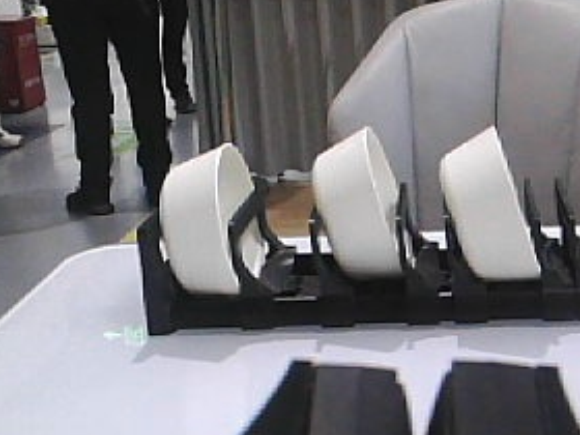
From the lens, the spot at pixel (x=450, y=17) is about 1587 millimeters away.
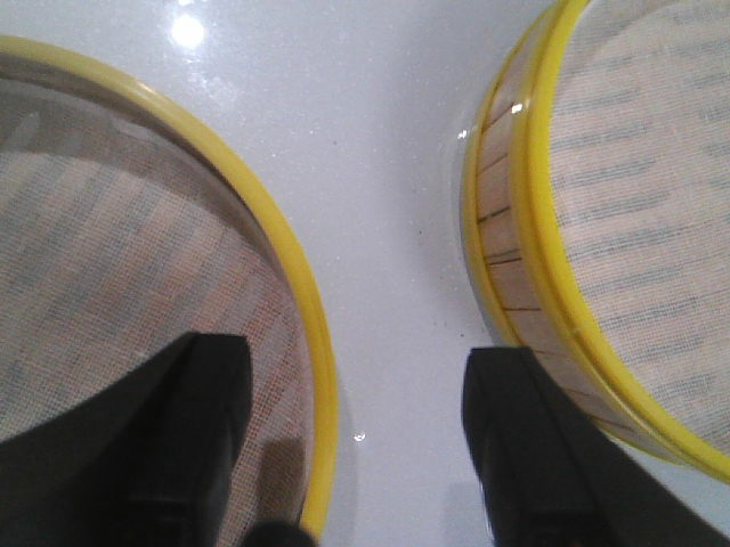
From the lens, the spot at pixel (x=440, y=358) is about 232 millimeters away.
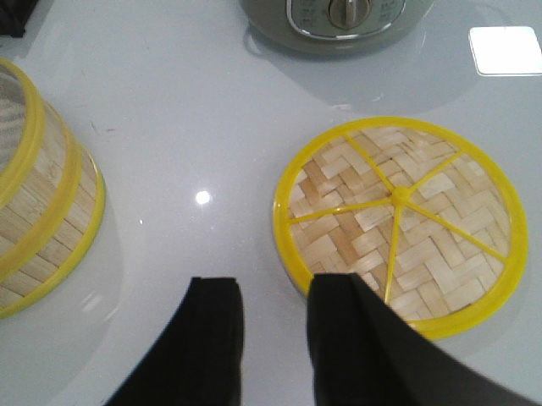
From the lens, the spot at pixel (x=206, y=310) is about 96 millimeters away.
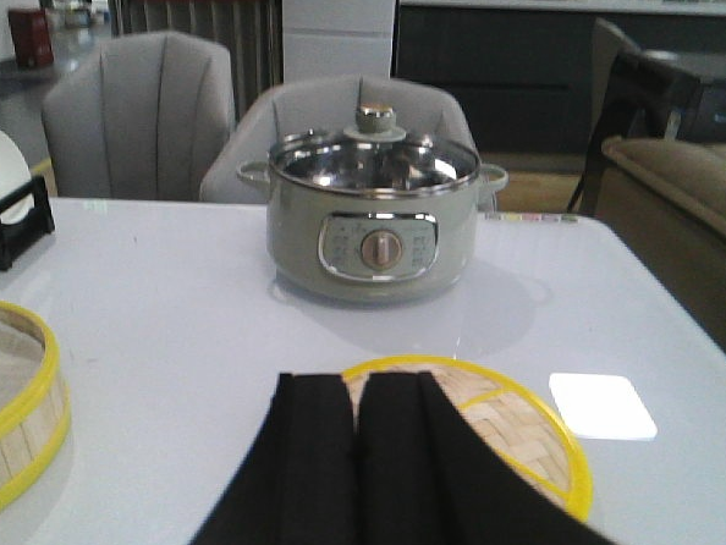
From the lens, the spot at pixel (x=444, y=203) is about 608 millimeters away.
